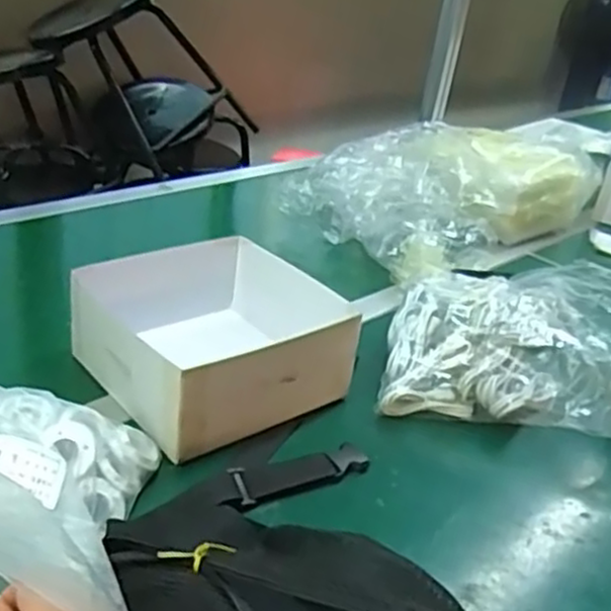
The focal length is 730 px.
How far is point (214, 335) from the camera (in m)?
0.662
